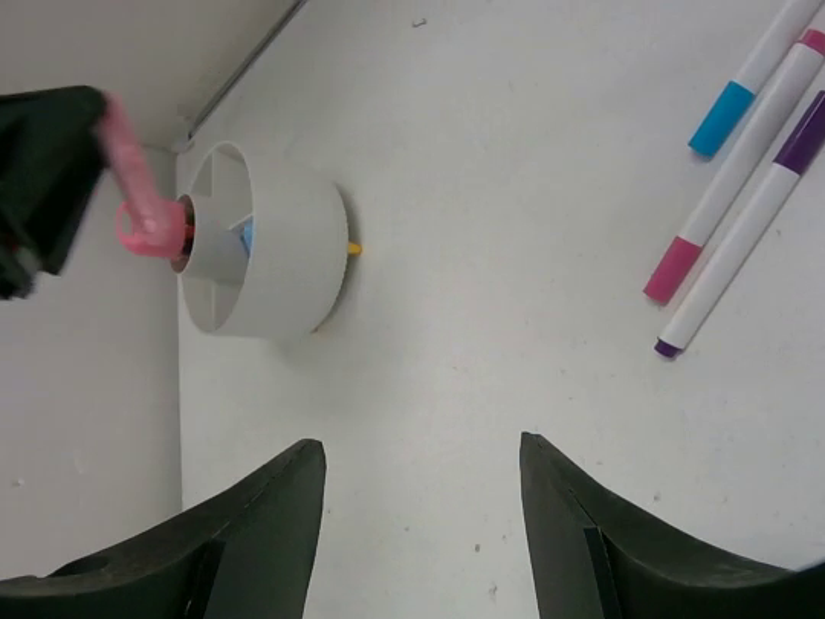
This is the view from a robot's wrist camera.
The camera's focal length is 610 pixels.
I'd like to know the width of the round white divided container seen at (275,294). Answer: 11.1 cm
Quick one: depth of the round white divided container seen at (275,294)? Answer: 45.6 cm
